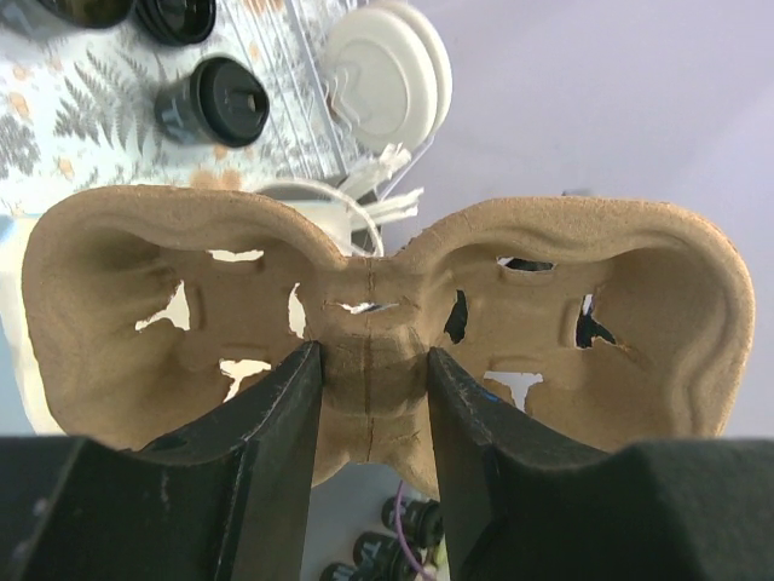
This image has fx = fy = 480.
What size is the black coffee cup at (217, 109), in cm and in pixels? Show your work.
Physical size ≈ 10.6 cm
Edges: (175, 139), (257, 81)
Size in pixels = √((257 - 175)² + (139 - 81)²) = 100 px
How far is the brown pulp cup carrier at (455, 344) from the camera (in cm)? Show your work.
Physical size ≈ 20.5 cm
Edges: (30, 334), (748, 352)
Size in pixels = √((748 - 30)² + (352 - 334)²) = 718 px
Depth = focal length × physical size / size in pixels = 480 × 20.5 / 718 = 13.7 cm
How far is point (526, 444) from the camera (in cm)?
7.1
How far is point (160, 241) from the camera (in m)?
0.129
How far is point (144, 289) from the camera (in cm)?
15.6
